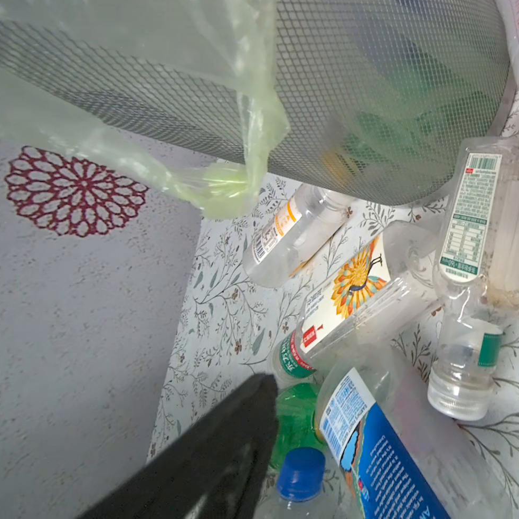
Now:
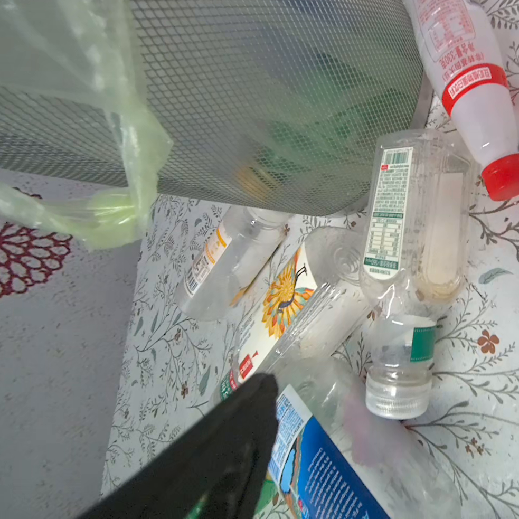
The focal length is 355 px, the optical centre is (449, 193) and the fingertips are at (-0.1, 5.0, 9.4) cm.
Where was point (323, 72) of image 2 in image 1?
[419, 69]
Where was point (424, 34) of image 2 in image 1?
out of view
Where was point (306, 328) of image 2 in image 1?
[372, 314]
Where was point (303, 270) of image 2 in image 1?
[378, 260]
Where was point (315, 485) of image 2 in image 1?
[377, 470]
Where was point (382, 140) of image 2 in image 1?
[467, 142]
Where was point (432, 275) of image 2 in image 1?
[501, 282]
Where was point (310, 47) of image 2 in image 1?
[411, 43]
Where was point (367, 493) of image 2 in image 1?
[427, 488]
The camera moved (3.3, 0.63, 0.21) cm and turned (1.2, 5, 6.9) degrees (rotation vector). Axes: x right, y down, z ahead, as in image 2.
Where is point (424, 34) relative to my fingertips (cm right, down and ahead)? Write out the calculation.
Same point in image 1: out of view, so can't triangulate
Depth ≈ 24.4 cm
Right of the camera ≈ -1.7 cm
Down from the camera ≈ -10.3 cm
Offset = (right, down, depth) - fingertips = (-1.7, -10.3, 24.4) - (-0.1, 5.0, 9.4) = (-1.6, -15.3, 15.0) cm
Between the fingers? no
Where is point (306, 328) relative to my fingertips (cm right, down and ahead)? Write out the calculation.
Same point in image 1: (372, 314)
Lens distortion: small
Corrected for the turn = (372, 314) rotated by (-1.2, -5, -6.9) degrees = (354, 336)
Shift in x = 354 - 306 = 48 px
Pixels from centre = 354 - 449 = -95 px
Depth = (focal length × move right - pixels from centre × move ahead) / shift = (355 × 3.3 - (-95) × 0.21) / 48 = (1171.5 - (-19.95)) / 48 = 1191.45 / 48 = 24.8 cm
Right of the camera ≈ -10.0 cm
Down from the camera ≈ 8.8 cm
Offset = (right, down, depth) - fingertips = (-10.0, 8.8, 24.8) - (-0.1, 5.0, 9.4) = (-9.9, 3.8, 15.4) cm
Between the fingers? no
